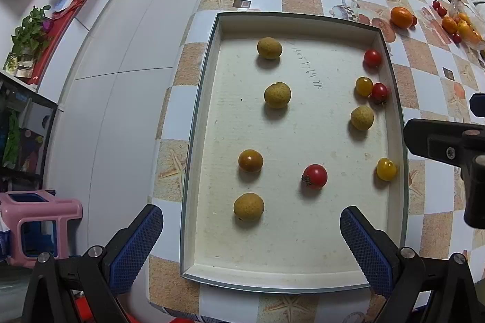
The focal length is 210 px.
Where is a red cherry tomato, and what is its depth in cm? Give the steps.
Pixel: (314, 176)
Edge pixels: (312, 186), (317, 164)
Apparent span = √((317 − 312)² + (186 − 164)²) = 23 px
True span ≈ 2.0 cm
Depth = focal length × true span ÷ apparent span = 210 × 2.0 ÷ 23 = 18.3 cm
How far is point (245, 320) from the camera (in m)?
0.171
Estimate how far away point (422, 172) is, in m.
0.193
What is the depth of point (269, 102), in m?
0.204
